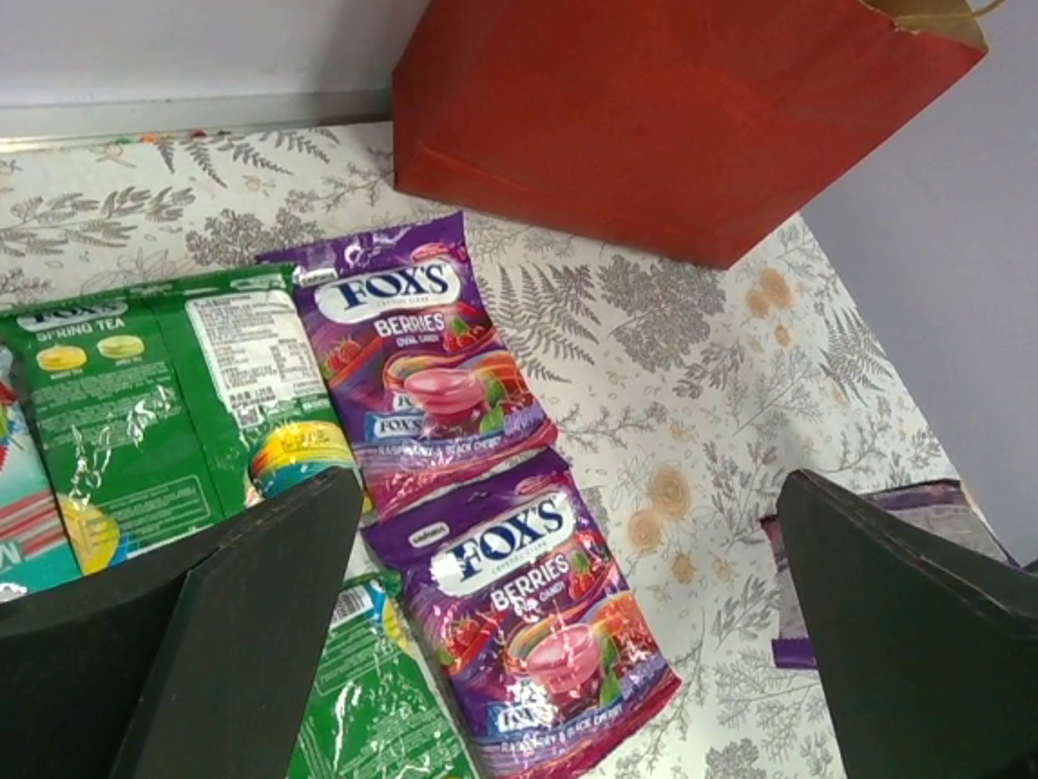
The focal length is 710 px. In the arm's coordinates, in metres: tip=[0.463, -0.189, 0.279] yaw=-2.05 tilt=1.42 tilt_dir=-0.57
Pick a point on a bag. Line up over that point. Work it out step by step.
Bag: at (662, 102)
Spot straight below the gripper: (285, 657)
Gap right in the image ≈ 0.120 m
Gap up in the image ≈ 0.309 m
Image right, in the arm's axes = (cos(yaw), sin(yaw)) = (cos(-2.05), sin(-2.05)) = (-0.461, -0.887)
Image up, in the arm's axes = (-sin(yaw), cos(yaw)) = (0.887, -0.461)
Move = gap right × image right + gap up × image up = 0.120 × (-0.461, -0.887) + 0.309 × (0.887, -0.461) = (0.219, -0.249) m
Goal = tip + move = (0.463, -0.189) + (0.219, -0.249) = (0.682, -0.438) m
Length of the move = √(0.219² + (-0.249)²) = 0.332 m
Lined up to begin with (within 0.02 m)? 0.332 ≥ 0.02, so no
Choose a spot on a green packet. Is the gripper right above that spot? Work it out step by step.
Green packet: at (178, 397)
Spot straight below the gripper: (285, 657)
Gap right in the image ≈ -0.078 m
Gap up in the image ≈ 0.107 m
Image right, in the arm's axes = (cos(yaw), sin(yaw)) = (cos(-2.05), sin(-2.05)) = (-0.461, -0.887)
Image up, in the arm's axes = (-sin(yaw), cos(yaw)) = (0.887, -0.461)
Move = gap right × image right + gap up × image up = -0.078 × (-0.461, -0.887) + 0.107 × (0.887, -0.461) = (0.131, 0.020) m
Goal = tip + move = (0.463, -0.189) + (0.131, 0.020) = (0.594, -0.169) m
Length of the move = √(0.131² + 0.020²) = 0.133 m
Lined up (within 0.02 m)? 0.133 ≥ 0.02, so no
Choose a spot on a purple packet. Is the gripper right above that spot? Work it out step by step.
Purple packet: at (520, 602)
Spot straight below the gripper: (285, 657)
Gap right in the image ≈ 0.114 m
Gap up in the image ≈ 0.037 m
Image right, in the arm's axes = (cos(yaw), sin(yaw)) = (cos(-2.05), sin(-2.05)) = (-0.461, -0.887)
Image up, in the arm's axes = (-sin(yaw), cos(yaw)) = (0.887, -0.461)
Move = gap right × image right + gap up × image up = 0.114 × (-0.461, -0.887) + 0.037 × (0.887, -0.461) = (-0.020, -0.118) m
Goal = tip + move = (0.463, -0.189) + (-0.020, -0.118) = (0.443, -0.307) m
Length of the move = √((-0.020)² + (-0.118)²) = 0.120 m
Lined up (within 0.02 m)? 0.120 ≥ 0.02, so no
